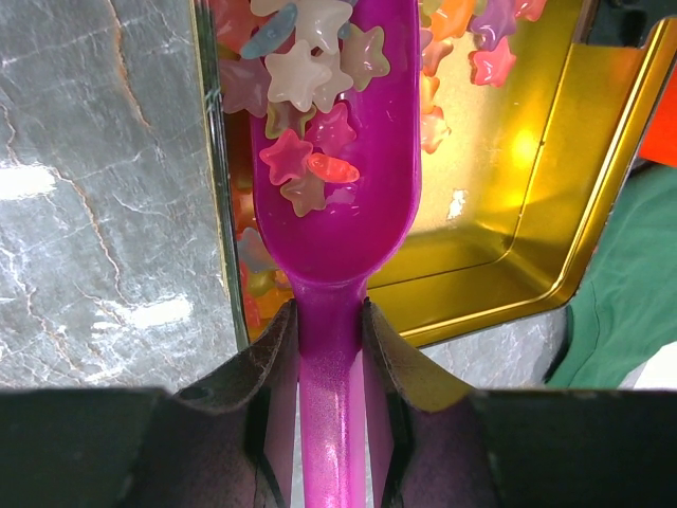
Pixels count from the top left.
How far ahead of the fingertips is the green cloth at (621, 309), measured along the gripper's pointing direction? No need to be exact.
~0.11 m.
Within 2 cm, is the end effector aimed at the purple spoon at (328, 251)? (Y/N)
N.
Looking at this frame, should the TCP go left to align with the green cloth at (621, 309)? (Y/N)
N.
